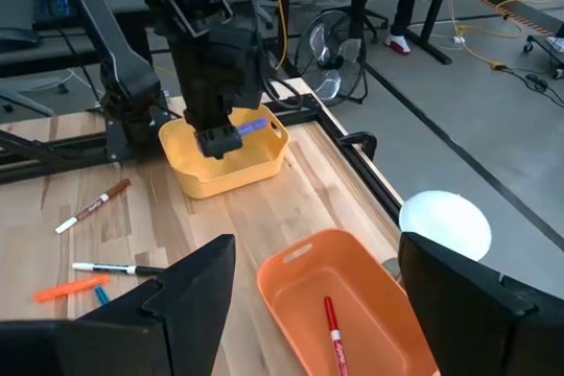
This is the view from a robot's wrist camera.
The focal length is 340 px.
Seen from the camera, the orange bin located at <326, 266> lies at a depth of 0.492 meters.
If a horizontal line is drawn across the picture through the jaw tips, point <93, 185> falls above it.
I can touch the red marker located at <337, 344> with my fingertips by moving 0.048 meters right, 0.271 meters down and 0.227 meters forward.
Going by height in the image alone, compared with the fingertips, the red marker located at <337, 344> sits lower.
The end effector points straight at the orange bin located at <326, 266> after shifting 0.042 meters right and 0.224 meters down.
